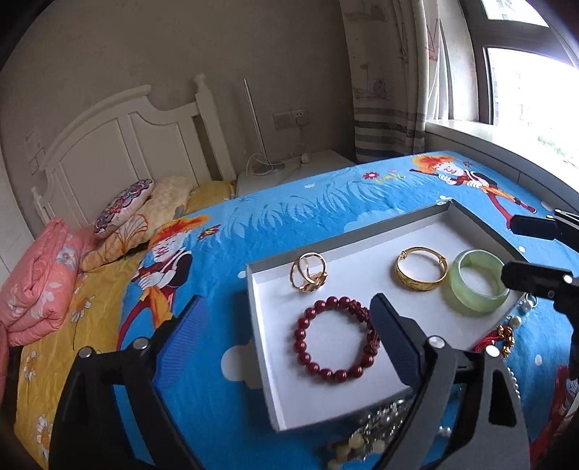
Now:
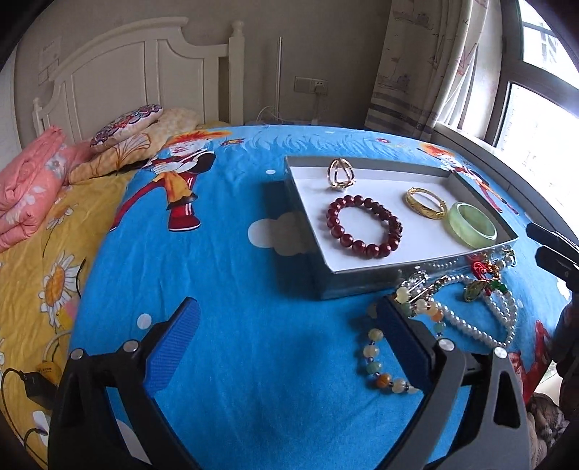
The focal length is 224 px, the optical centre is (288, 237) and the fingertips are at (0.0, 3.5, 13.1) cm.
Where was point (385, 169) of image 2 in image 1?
[366, 236]
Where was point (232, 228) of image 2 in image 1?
[207, 359]
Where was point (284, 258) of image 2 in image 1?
[254, 392]
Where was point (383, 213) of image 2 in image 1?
[360, 314]
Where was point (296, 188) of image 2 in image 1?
[256, 311]
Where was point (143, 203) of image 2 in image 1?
[135, 329]
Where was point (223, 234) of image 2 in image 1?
[200, 367]
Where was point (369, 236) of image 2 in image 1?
[340, 353]
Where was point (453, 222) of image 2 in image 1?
[454, 288]
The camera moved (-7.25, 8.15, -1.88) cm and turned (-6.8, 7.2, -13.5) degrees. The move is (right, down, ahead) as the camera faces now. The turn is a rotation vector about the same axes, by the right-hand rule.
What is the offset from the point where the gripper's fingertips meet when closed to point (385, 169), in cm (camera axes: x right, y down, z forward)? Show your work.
Same point in image 1: (366, 236)
Lens distortion: too large to triangulate
Depth by eye ≈ 27.9 cm
Right of the camera ≈ 13.5 cm
Down from the camera ≈ -9.5 cm
Offset = (right, down, depth) − fingertips = (13.5, -9.5, 27.9) − (0.0, 3.5, 13.1) = (13.5, -13.0, 14.8) cm
Between the fingers? no
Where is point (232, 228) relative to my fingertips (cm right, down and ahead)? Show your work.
Same point in image 1: (207, 359)
Lens distortion: too large to triangulate
Depth by eye ≈ 20.0 cm
Right of the camera = (x − centre x) × depth ÷ focal length = (232 − 288) × 20.0 ÷ 224 = -5.0 cm
Down from the camera = (y − centre y) × depth ÷ focal length = (228 − 237) × 20.0 ÷ 224 = -0.8 cm
Offset = (right, down, depth) − fingertips = (-5.0, -0.8, 20.0) − (0.0, 3.5, 13.1) = (-5.0, -4.3, 6.9) cm
Between the fingers? no
